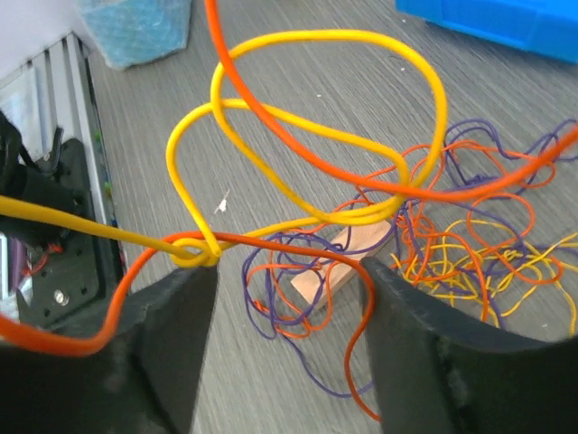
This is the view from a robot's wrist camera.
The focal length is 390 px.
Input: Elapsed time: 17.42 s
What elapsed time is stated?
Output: 17.42 s
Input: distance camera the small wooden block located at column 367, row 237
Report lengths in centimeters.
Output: 26.0 cm.
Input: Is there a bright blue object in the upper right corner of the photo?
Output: Yes, there is.
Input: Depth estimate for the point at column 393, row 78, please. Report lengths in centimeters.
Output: 32.4 cm.
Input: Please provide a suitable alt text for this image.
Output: Brightly coloured cords lie looped and tangled above a grey surface, with dark gripper fingers in the foreground.
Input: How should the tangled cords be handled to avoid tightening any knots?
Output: Loosen them gently; do not pull hard.
